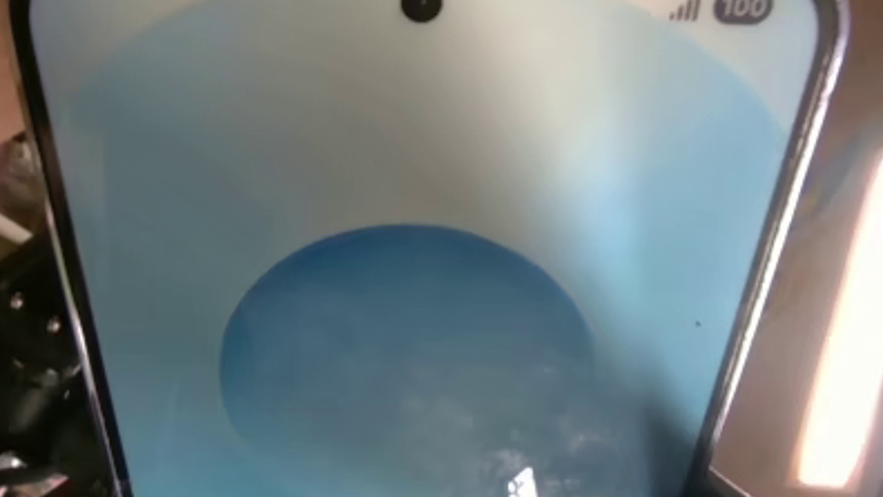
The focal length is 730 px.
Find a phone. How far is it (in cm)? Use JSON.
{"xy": [424, 145], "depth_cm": 6.5}
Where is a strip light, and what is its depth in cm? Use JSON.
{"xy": [839, 417], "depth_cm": 175.2}
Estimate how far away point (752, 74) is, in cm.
6.2
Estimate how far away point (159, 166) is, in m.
0.066
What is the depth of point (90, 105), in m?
0.064
